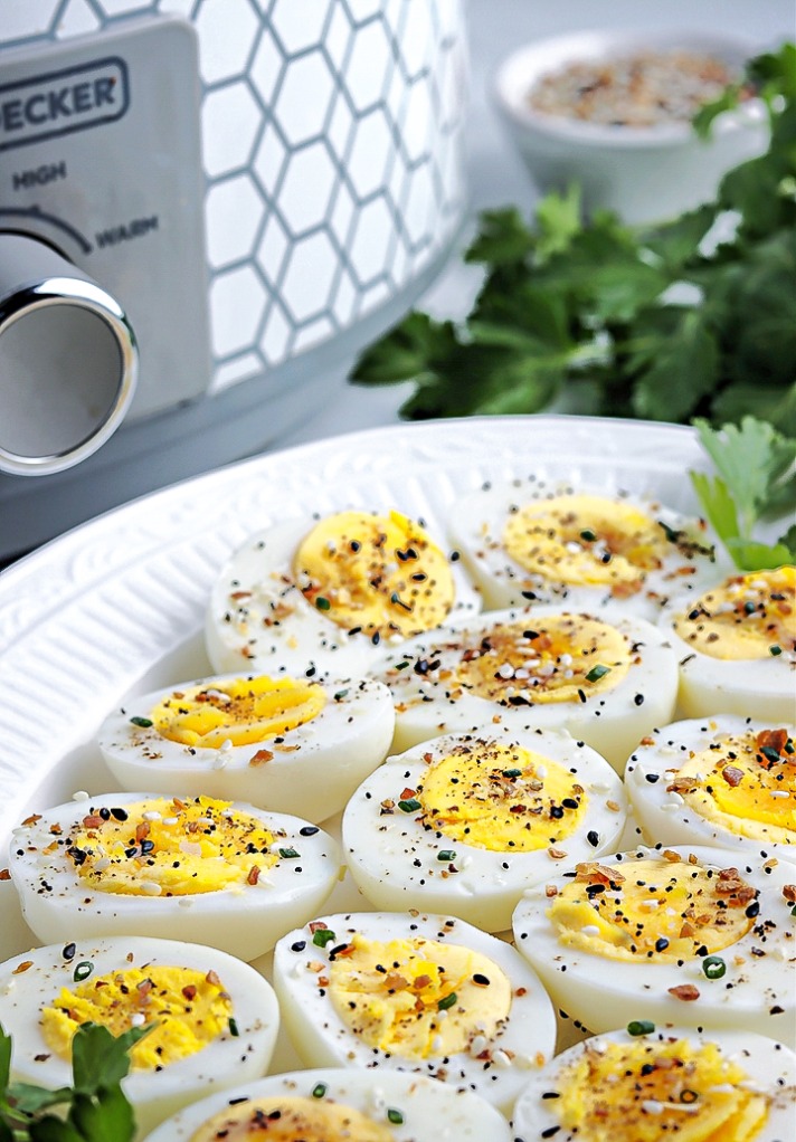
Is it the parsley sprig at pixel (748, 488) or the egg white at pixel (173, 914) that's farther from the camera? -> the parsley sprig
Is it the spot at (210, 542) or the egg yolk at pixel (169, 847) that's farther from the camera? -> the spot at (210, 542)
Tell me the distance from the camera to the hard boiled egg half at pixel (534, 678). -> ~40.4 cm
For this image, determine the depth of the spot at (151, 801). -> ~37.5 cm
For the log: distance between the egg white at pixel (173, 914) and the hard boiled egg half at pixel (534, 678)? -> ~8.9 cm
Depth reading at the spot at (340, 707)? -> ~39.2 cm
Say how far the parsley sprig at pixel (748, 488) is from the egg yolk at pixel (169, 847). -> ~14.7 cm
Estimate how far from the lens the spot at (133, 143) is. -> ~39.4 cm
